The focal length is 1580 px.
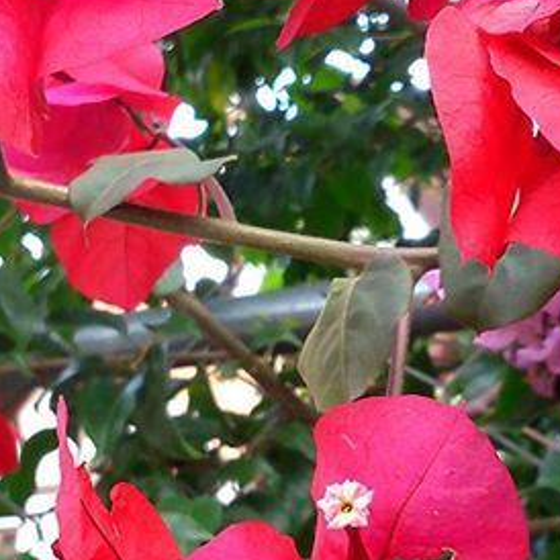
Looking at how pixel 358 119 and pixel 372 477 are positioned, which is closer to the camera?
pixel 372 477

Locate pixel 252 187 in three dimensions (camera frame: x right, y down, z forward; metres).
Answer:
(-0.02, -0.06, 1.10)

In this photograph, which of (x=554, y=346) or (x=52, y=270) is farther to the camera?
(x=52, y=270)

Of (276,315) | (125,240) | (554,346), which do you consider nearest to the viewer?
(125,240)

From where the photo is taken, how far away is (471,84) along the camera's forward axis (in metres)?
0.28

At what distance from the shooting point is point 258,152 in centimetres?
110

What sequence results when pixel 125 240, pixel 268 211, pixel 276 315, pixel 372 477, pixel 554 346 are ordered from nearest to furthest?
pixel 372 477 < pixel 125 240 < pixel 554 346 < pixel 276 315 < pixel 268 211

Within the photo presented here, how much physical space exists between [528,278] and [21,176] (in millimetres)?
199

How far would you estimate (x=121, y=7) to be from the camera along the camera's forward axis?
0.36 meters

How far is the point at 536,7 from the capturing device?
0.95ft

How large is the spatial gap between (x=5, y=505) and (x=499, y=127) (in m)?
0.71

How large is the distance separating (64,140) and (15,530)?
57 centimetres

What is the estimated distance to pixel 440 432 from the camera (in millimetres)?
373

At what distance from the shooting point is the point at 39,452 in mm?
964

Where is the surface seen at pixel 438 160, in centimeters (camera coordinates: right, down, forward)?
(11, -8, 111)

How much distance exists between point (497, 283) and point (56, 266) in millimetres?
619

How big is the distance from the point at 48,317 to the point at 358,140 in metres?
0.25

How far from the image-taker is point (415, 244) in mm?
1062

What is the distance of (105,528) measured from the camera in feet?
1.15

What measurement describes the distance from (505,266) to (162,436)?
472mm

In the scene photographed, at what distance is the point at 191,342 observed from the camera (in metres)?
0.96

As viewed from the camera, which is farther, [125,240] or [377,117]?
[377,117]

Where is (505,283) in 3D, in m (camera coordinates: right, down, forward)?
(0.06, 0.00, 0.42)
